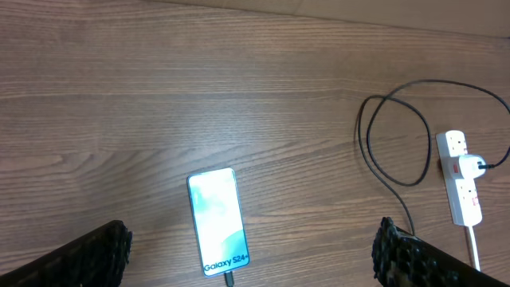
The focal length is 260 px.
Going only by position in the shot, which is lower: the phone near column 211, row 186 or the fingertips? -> the fingertips
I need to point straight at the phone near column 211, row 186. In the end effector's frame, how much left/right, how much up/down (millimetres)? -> 71 to the left, 171 down
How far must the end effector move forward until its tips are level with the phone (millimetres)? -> 272
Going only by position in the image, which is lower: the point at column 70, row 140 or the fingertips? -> the fingertips
